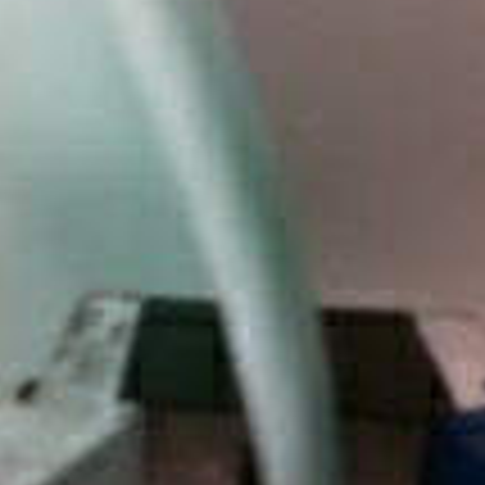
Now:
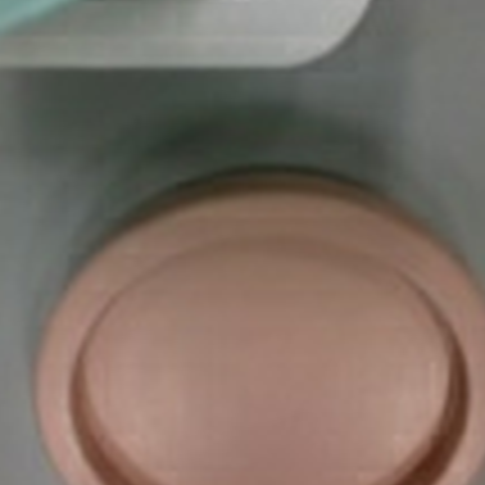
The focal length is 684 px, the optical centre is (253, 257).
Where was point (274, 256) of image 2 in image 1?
out of view
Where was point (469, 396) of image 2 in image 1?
out of view
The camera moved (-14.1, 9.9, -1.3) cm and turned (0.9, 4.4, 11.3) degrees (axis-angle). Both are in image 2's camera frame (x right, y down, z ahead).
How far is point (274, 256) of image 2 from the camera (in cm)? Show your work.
Match in image 1: out of view, so can't triangulate
Depth by eye ≈ 18.9 cm
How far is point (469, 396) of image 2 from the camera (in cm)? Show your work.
Match in image 1: out of view, so can't triangulate
Depth by eye ≈ 19.4 cm
